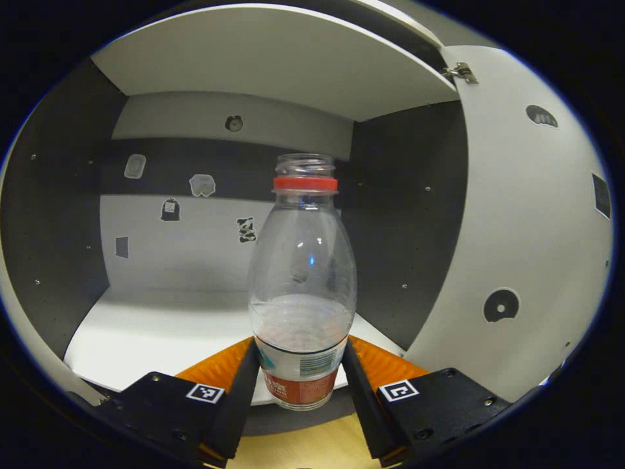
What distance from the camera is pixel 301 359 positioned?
0.09 meters

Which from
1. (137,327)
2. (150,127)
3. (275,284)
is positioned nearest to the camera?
(275,284)

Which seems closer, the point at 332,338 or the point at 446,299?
the point at 332,338

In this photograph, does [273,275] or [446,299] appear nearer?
[273,275]

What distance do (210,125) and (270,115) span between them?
116 mm

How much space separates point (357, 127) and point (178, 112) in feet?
1.21

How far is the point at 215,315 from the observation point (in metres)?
0.29

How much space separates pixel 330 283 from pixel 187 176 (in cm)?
33.2

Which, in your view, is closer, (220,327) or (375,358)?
(375,358)

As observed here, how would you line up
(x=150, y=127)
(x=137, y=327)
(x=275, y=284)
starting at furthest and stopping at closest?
1. (x=150, y=127)
2. (x=137, y=327)
3. (x=275, y=284)

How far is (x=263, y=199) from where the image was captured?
36.2 centimetres

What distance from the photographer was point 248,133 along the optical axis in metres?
0.33

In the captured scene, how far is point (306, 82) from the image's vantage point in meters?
0.26

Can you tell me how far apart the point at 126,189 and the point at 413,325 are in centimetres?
52.6

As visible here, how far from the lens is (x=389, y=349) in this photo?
0.26 m

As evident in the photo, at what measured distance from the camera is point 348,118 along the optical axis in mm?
393

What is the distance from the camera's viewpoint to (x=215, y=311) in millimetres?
307

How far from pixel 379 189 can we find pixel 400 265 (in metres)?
0.15

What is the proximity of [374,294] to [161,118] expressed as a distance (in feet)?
1.74

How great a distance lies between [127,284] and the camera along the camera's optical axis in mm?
275

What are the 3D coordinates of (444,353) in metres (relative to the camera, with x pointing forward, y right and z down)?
(0.176, 0.166, 0.162)

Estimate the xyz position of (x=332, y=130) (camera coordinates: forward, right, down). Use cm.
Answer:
(39.3, 4.6, -25.1)

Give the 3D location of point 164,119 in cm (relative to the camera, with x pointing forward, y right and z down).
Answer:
(25.1, -26.4, -24.3)
